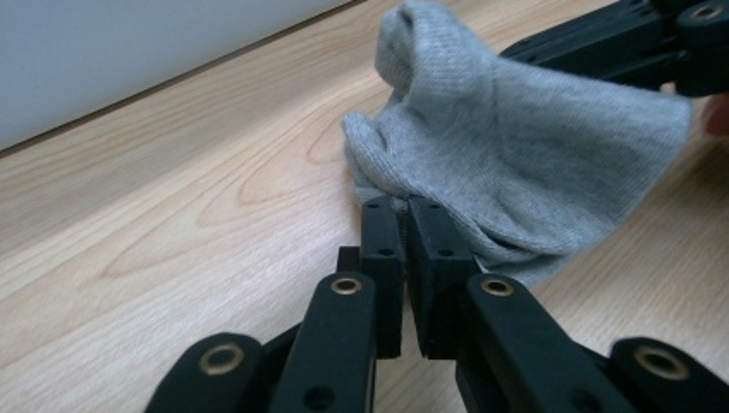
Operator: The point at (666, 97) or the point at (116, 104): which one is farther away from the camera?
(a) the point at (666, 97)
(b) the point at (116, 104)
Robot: b
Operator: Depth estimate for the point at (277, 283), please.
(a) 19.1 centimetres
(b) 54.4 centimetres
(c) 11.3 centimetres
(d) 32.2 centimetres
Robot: c
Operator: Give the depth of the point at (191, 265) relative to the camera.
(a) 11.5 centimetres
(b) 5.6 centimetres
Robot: a
